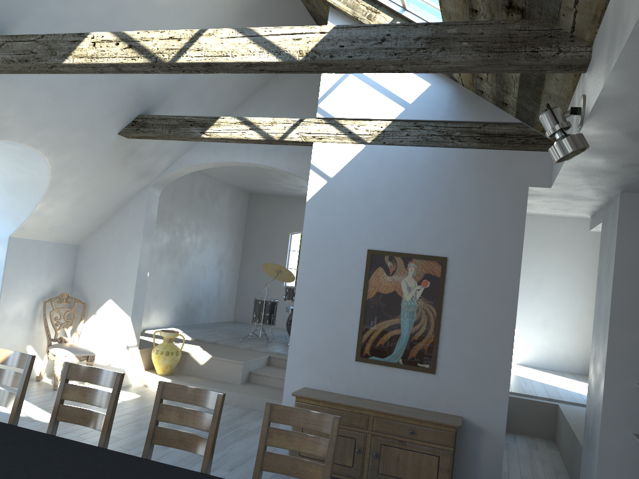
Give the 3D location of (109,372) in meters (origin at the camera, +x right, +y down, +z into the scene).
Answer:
(-1.40, 0.88, 3.68)

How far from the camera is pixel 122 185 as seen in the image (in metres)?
7.17

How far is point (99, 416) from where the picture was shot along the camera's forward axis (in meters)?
3.61

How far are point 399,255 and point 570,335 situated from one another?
6.89 meters

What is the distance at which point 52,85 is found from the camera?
5.10 meters

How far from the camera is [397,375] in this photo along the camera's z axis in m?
5.02

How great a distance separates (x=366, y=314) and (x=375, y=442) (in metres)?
1.12

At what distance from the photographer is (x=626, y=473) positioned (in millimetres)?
4402

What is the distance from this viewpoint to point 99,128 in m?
5.98

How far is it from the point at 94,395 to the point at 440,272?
9.82ft

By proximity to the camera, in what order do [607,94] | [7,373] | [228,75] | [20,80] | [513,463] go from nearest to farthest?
[607,94]
[7,373]
[20,80]
[513,463]
[228,75]

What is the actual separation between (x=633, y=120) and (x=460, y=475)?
10.9ft

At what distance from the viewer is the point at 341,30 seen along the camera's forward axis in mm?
3382

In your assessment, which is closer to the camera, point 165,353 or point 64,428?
point 64,428

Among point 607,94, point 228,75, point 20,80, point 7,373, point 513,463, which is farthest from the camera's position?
point 228,75

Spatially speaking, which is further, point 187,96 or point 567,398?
point 567,398

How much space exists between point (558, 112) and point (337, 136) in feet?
8.66

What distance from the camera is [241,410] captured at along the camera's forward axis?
6.88 meters

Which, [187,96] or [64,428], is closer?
[64,428]

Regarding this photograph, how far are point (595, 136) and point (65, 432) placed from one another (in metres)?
5.19

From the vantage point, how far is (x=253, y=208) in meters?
12.7

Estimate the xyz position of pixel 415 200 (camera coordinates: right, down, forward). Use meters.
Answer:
(0.89, -0.36, 5.12)

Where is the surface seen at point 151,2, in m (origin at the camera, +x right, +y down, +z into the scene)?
(-1.51, -2.13, 4.97)
